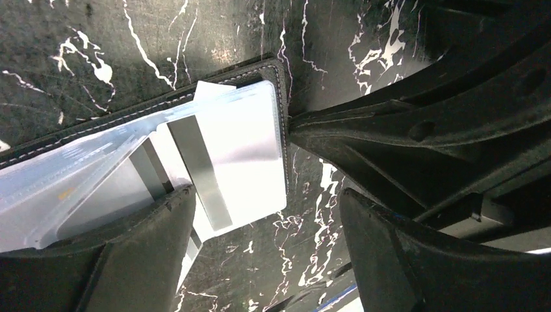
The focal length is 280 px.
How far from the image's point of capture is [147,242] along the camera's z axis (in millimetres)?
92

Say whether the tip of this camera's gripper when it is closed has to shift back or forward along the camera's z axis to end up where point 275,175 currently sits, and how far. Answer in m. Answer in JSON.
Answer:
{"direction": "forward", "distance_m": 0.024}

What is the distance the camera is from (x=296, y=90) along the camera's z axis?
0.516 feet

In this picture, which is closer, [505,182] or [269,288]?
[505,182]

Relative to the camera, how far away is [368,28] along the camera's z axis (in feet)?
0.524

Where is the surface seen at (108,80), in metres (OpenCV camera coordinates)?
(-0.061, -0.030, 0.106)

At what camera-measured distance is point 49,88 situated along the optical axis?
0.320ft

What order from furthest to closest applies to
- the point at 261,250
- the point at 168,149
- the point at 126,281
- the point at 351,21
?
the point at 261,250, the point at 351,21, the point at 168,149, the point at 126,281

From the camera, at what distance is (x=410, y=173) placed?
128 mm

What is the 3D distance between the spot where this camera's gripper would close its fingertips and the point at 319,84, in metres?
0.070

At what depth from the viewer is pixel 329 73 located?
16.3 centimetres

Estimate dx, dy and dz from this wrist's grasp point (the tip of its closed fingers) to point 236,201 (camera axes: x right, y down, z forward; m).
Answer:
(-0.018, 0.008, 0.021)

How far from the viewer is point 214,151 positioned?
0.143m

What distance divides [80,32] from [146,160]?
5.3 cm

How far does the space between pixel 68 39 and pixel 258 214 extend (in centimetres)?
13.6

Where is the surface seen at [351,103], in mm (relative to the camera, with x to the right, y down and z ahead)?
(39, -27, 136)

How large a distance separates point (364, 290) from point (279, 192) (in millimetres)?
87

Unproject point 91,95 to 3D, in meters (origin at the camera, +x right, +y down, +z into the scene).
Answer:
(-0.068, -0.024, 0.106)

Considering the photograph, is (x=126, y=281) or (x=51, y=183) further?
(x=51, y=183)

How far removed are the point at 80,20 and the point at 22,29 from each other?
16 mm

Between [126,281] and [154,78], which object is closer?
[126,281]

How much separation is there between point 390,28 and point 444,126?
0.347 feet

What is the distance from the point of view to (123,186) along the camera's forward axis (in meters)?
0.118

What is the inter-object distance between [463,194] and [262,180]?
102mm

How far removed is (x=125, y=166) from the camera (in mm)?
116

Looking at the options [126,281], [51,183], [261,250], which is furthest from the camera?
[261,250]

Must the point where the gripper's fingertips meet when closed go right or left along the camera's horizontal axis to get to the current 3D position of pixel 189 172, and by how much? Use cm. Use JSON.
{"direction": "left", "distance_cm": 3.8}
